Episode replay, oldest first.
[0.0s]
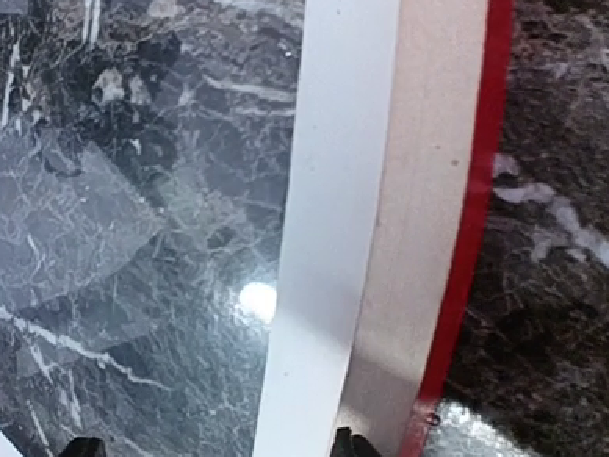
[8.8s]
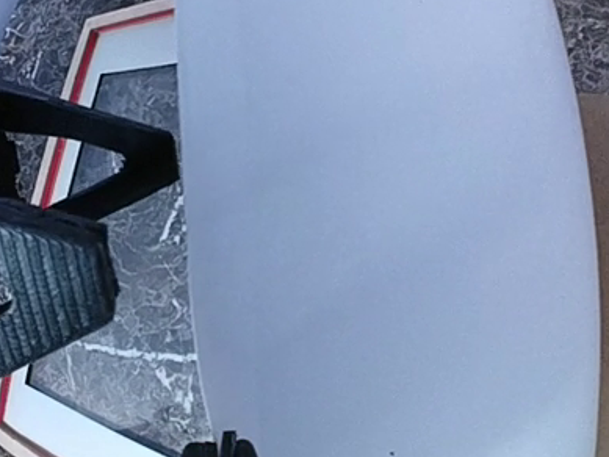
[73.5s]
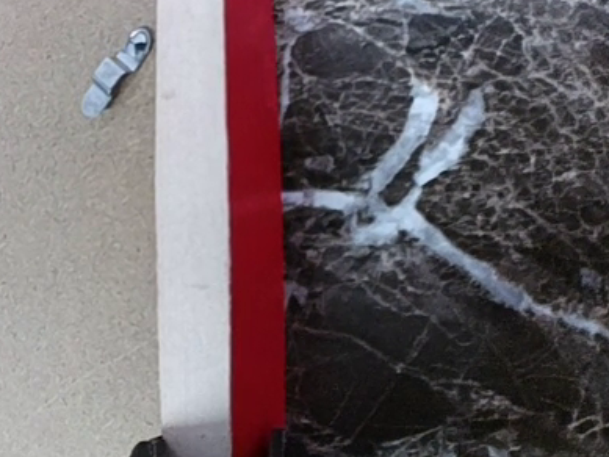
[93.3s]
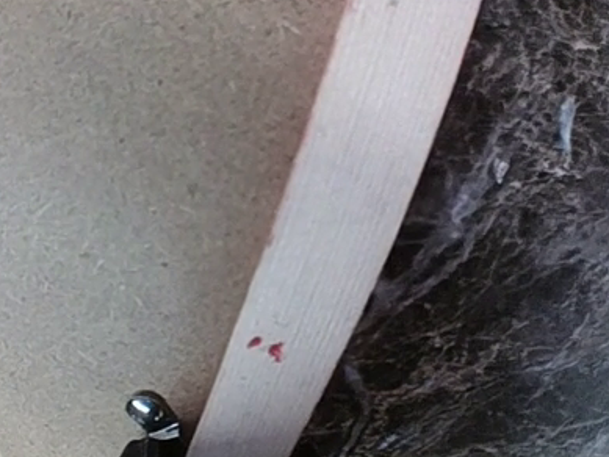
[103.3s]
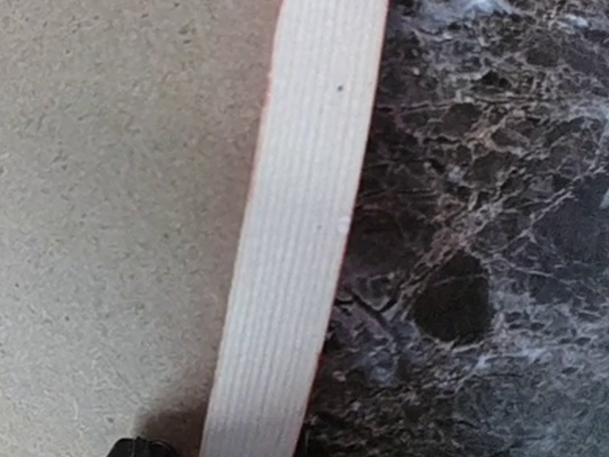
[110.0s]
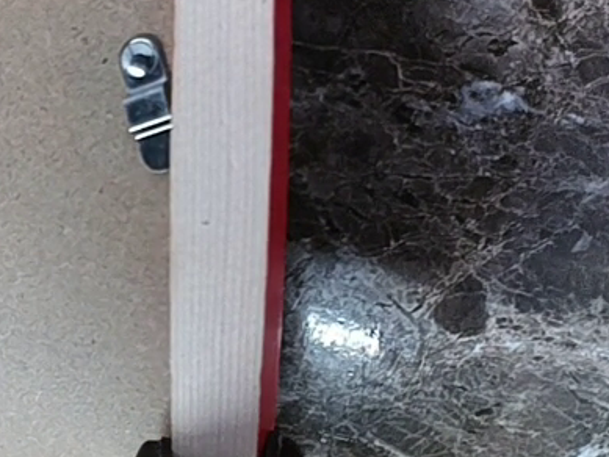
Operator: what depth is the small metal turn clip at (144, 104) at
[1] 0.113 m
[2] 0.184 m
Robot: [1]
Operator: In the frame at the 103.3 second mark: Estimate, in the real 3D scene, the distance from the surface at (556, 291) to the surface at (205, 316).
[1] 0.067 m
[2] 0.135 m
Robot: [1]
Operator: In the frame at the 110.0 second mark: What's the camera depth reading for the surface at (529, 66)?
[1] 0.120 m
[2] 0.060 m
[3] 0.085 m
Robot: [1]
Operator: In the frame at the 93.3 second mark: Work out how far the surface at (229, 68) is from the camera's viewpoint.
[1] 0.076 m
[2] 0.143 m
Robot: [1]
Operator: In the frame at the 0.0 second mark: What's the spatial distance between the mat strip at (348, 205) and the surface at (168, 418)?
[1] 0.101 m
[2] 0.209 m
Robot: [1]
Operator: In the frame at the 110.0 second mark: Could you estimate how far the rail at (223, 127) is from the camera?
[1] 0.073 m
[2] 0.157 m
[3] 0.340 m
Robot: [1]
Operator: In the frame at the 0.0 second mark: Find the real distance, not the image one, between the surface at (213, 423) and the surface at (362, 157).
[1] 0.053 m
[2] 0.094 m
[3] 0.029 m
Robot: [2]
